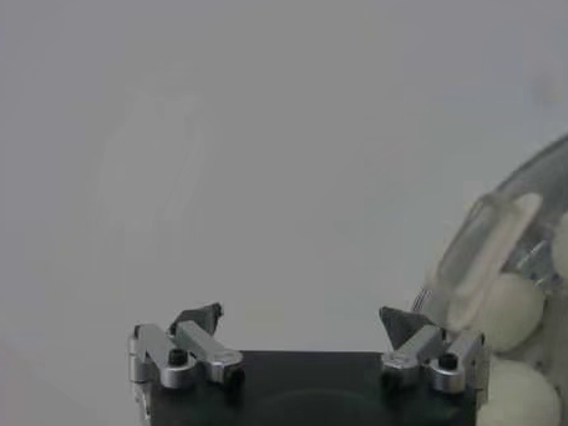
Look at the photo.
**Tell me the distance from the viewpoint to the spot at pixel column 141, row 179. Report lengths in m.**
Depth: 0.639 meters.

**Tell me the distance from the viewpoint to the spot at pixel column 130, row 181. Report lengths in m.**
Depth: 0.639 meters.

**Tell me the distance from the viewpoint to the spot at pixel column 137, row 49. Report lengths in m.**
Depth: 0.637 meters.

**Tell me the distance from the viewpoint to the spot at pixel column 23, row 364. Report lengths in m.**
Depth: 0.640 meters.

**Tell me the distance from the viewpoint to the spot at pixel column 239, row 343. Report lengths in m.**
Depth: 0.640 meters.

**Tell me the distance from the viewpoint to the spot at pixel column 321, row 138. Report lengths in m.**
Depth: 0.641 meters.

